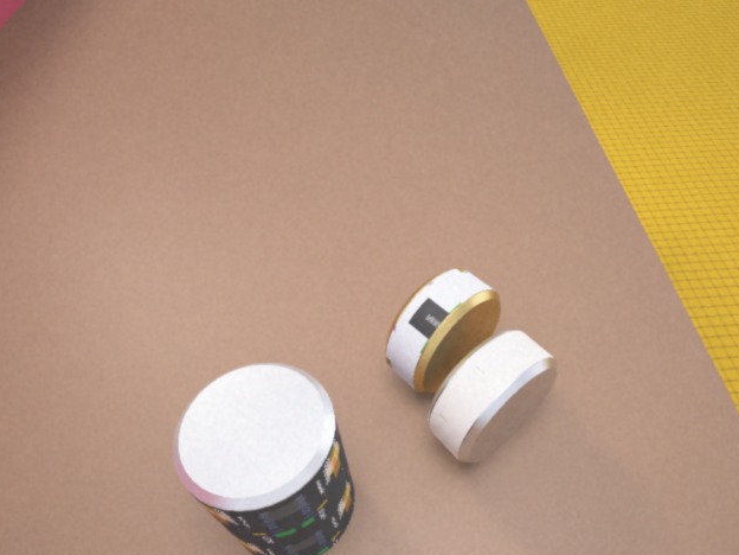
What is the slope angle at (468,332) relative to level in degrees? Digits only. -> 90
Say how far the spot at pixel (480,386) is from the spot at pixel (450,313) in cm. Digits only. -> 5
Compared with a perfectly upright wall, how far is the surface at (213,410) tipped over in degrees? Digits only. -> 90
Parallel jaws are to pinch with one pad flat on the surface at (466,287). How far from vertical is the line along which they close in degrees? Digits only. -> 17
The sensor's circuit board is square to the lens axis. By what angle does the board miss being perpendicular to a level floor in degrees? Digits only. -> 48
